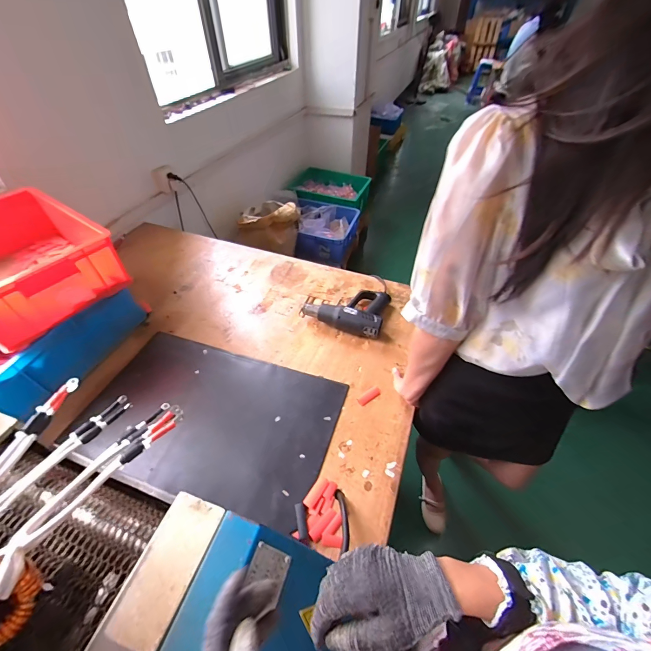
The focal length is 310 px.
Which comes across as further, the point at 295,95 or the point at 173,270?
the point at 295,95

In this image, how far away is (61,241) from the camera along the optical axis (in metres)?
0.92

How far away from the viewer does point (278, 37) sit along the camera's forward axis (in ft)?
6.69

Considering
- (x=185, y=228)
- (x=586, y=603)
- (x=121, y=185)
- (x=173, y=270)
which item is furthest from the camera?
(x=185, y=228)

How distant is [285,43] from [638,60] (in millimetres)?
2543

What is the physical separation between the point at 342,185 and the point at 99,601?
280.0 centimetres

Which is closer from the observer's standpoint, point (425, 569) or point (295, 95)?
point (425, 569)

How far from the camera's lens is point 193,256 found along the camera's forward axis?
3.883 ft

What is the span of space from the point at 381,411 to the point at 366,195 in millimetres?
2366

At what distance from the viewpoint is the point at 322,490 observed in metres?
0.62

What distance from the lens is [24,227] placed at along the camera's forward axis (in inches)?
34.76

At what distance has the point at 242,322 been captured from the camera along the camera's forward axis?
94.7cm

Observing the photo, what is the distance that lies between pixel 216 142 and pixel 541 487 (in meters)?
2.90

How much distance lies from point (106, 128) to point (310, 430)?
133.3cm

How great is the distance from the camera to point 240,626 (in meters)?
0.26

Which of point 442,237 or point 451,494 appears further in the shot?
point 451,494

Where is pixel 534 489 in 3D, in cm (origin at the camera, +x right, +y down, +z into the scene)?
(96.8, 75.8, 144.7)

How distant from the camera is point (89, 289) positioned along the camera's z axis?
734 millimetres

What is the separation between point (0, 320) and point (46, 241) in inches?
16.26

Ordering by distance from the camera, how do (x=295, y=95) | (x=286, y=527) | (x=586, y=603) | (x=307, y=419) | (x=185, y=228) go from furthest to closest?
(x=295, y=95)
(x=185, y=228)
(x=307, y=419)
(x=286, y=527)
(x=586, y=603)

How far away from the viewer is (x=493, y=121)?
336 mm

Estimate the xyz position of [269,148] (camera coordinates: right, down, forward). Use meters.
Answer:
(-0.461, -1.443, 2.554)

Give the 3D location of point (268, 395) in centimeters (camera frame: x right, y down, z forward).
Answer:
(-14.2, 17.3, 78.1)
